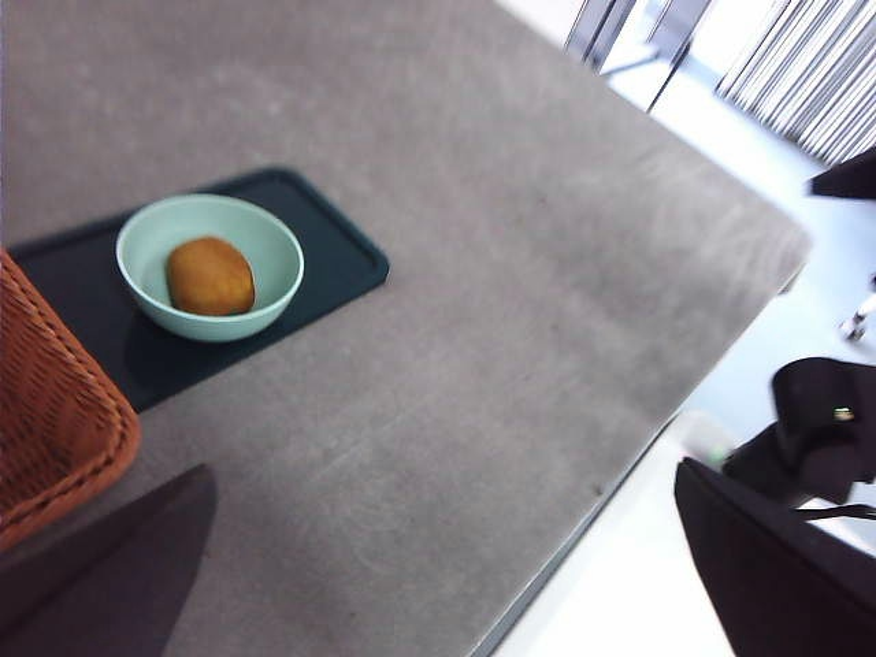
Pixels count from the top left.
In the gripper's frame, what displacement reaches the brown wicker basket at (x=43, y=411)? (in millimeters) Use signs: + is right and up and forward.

[-238, -102, 220]

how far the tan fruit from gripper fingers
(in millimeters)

363

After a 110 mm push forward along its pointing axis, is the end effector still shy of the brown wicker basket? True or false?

True

